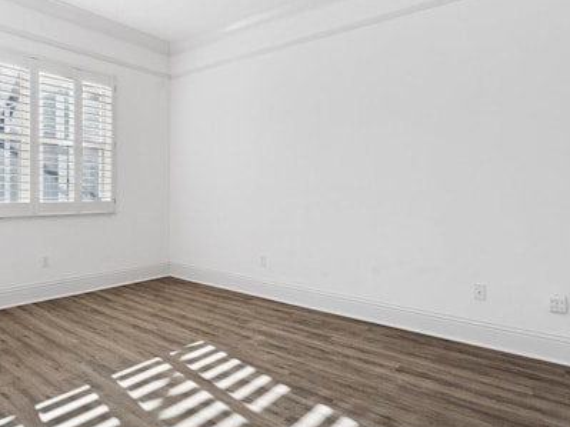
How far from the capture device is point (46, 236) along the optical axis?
4108 millimetres

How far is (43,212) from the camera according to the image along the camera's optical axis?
13.3ft

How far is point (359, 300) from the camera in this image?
4.13 meters

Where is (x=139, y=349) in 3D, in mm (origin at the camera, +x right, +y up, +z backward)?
(-1120, -1036, -3023)

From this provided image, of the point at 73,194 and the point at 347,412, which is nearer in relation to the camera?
the point at 347,412

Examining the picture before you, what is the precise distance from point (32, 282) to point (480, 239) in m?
4.24

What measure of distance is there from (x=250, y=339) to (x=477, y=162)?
7.58ft

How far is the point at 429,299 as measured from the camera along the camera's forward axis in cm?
379

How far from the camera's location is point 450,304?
12.1 feet

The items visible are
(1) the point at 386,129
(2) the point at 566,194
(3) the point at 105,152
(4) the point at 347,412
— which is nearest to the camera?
(4) the point at 347,412

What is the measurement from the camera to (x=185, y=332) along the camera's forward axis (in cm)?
346

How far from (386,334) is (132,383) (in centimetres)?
218

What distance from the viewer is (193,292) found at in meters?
4.82

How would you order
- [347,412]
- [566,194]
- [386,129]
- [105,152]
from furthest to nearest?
[105,152] > [386,129] > [566,194] > [347,412]

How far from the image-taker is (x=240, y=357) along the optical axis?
300 cm

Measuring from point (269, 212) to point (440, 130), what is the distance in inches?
75.5

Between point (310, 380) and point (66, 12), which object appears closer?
point (310, 380)

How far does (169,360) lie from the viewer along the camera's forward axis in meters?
2.85

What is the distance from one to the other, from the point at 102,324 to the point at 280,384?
72.0 inches

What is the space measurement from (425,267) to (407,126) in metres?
1.25

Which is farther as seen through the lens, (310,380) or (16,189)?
(16,189)

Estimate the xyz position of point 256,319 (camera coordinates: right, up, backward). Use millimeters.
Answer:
(-297, -1003, -3945)

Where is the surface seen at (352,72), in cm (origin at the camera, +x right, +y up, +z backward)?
(62, 138, -411)
